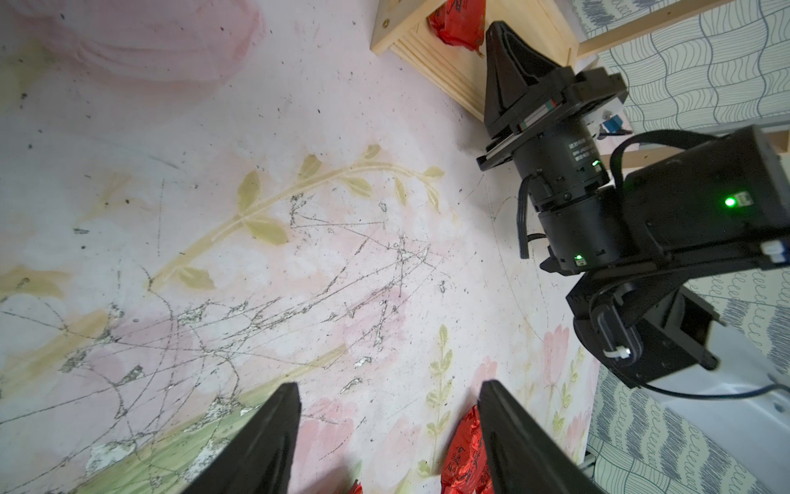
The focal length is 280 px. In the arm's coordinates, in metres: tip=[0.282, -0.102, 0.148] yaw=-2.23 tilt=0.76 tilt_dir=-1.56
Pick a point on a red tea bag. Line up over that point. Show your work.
Red tea bag: at (456, 21)
Spot straight below the gripper: (282, 311)
Error right in the picture ≈ 0.122 m
Error up in the picture ≈ 0.210 m
Picture right, in the arm's axes = (cos(yaw), sin(yaw)) = (cos(-2.23), sin(-2.23)) = (-0.612, -0.790)
Picture up, in the arm's axes = (-sin(yaw), cos(yaw)) = (0.790, -0.612)
Move = error right · picture right + error up · picture up = 0.122 · (-0.612, -0.790) + 0.210 · (0.790, -0.612) = (0.091, -0.225) m
Target = tip + move = (0.282, -0.102) + (0.091, -0.225) = (0.373, -0.327) m
Distance to move = √(0.091² + (-0.225)²) = 0.243 m
Lined up to begin with (within 0.02 m)? 0.243 ≥ 0.02, so no
